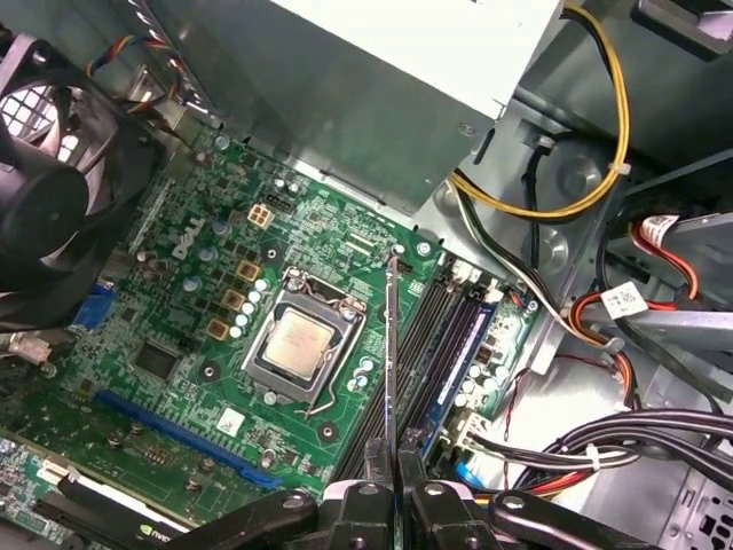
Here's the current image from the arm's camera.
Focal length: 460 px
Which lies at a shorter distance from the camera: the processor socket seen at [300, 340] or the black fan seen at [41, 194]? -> The black fan
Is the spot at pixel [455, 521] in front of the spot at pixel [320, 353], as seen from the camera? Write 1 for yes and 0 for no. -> 1
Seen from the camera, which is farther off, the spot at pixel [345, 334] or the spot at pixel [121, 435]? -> The spot at pixel [345, 334]
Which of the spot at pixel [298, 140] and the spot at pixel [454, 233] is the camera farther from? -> The spot at pixel [454, 233]
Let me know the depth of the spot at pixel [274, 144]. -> 27.0 centimeters
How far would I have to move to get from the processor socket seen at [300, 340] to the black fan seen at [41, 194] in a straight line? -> 14.1 centimeters
